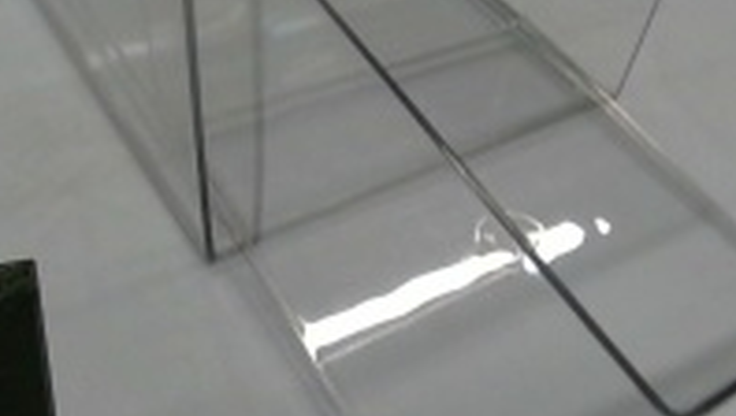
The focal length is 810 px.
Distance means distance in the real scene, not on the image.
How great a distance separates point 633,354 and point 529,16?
147 mm

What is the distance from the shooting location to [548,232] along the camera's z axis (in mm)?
237

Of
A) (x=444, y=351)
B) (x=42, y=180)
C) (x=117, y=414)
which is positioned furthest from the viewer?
(x=42, y=180)

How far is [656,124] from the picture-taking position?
27.6 cm

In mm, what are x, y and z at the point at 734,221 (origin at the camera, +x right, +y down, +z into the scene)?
(113, 4, 249)

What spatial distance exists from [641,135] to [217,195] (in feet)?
0.464

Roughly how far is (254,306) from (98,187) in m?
0.061

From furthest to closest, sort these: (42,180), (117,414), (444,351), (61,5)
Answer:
(61,5) → (42,180) → (444,351) → (117,414)

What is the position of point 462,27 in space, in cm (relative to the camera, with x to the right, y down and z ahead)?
(3.5, -6.6, 30.2)

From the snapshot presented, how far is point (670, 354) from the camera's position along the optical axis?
0.697 ft

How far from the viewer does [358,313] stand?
0.210 meters

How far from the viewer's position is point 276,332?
20.4cm

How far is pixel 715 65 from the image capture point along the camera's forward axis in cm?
30.3

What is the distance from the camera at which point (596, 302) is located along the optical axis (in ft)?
0.727

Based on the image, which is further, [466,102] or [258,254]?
[466,102]

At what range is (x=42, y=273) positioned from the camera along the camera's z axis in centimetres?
20.9

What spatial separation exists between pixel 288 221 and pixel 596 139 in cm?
10.9

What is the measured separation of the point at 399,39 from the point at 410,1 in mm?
25

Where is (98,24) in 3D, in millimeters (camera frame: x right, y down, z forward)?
(-77, -52, 231)

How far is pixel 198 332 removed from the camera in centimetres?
20.1

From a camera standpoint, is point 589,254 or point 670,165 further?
point 670,165

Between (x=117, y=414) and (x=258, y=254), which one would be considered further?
(x=258, y=254)

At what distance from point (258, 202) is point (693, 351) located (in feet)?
0.414
